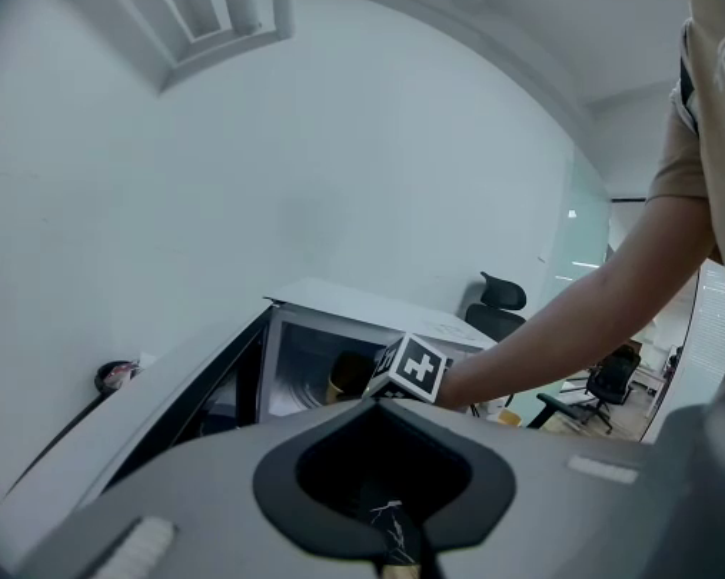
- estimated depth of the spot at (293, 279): 0.872 m
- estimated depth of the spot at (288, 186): 0.801 m
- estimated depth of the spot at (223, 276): 0.815 m
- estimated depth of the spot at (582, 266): 1.163 m
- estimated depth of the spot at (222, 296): 0.828 m
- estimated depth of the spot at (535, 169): 0.973 m
